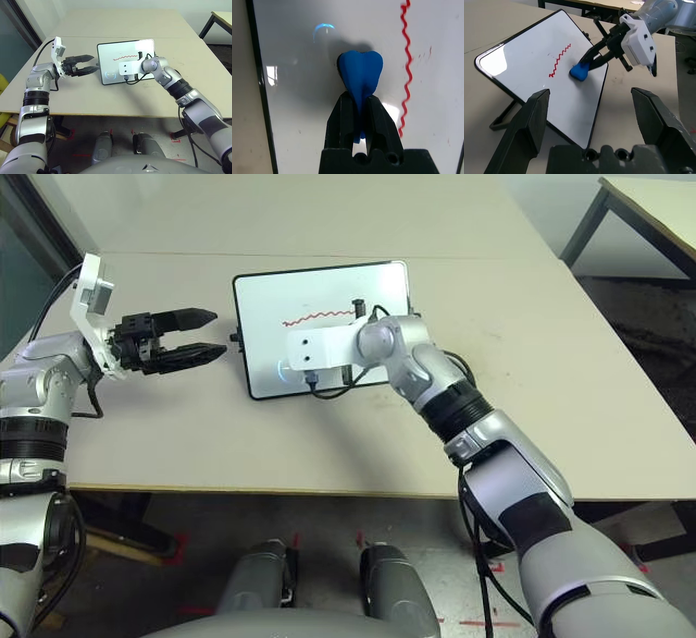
the blue eraser seen at (x=361, y=72) distance to camera (centimeters) = 11.0
pixel (x=398, y=162) depth estimate (centimeters) = 6.3
depth reading for pixel (x=360, y=115) (centimeters) = 11.2
proximity winner pixel (x=376, y=55) vs pixel (x=276, y=121) = pixel (x=376, y=55)
distance the blue eraser seen at (x=361, y=72) to pixel (x=376, y=55) (centimeters) = 2.1
pixel (x=415, y=158) range from camera (centimeters) = 6.3
